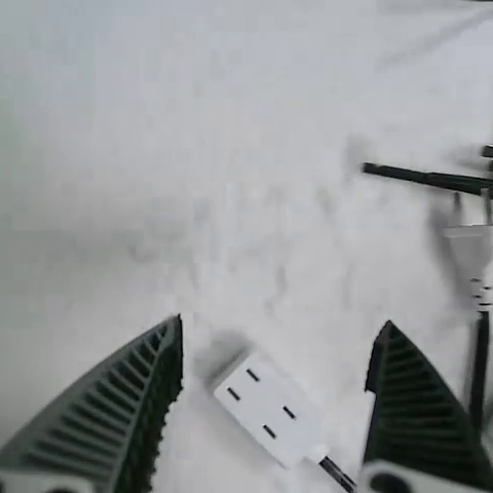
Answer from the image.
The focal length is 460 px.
With the gripper opened to 70 mm, will the white outlet socket fit between the fingers? Answer: Yes
What's the physical length of the white outlet socket, in millimetres? Leave out the unit. Answer: 58
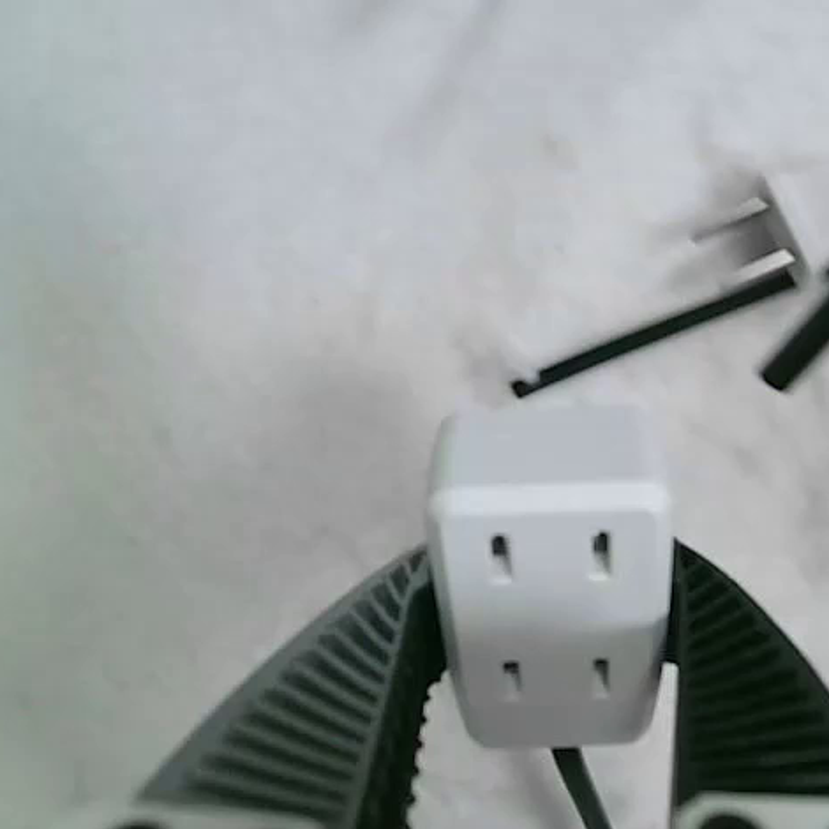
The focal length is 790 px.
With the gripper opened to 20 mm, will the outlet cube fit between the fingers? Answer: No
What's the physical length of the outlet cube, in millimetres? Leave out the unit. Answer: 53
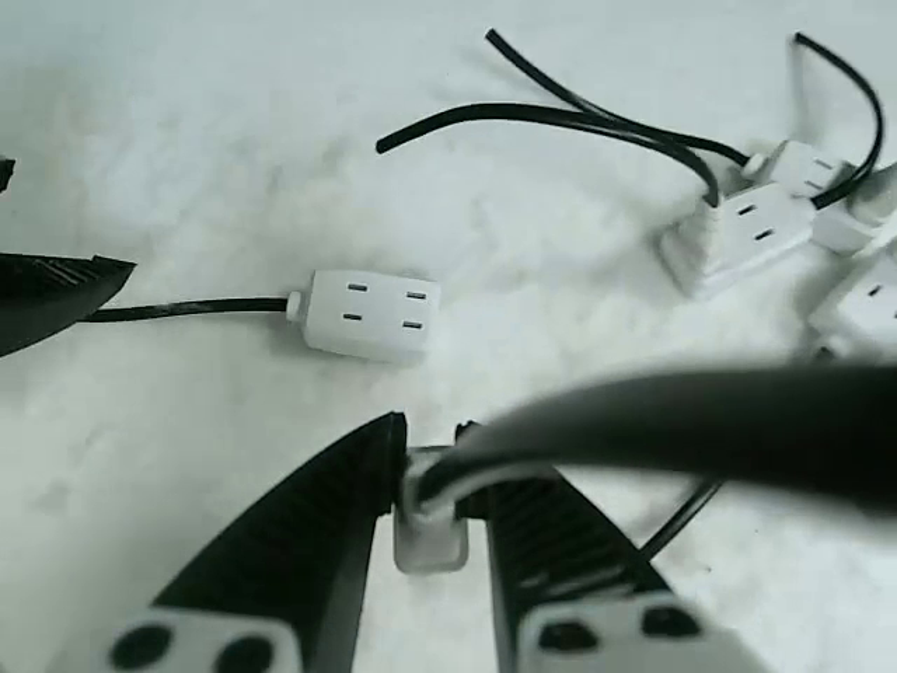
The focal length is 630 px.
With the gripper opened to 50 mm, will the outlet socket fit between the fingers? Answer: Yes
What's the physical length of the outlet socket, in millimetres? Leave out the unit. Answer: 56
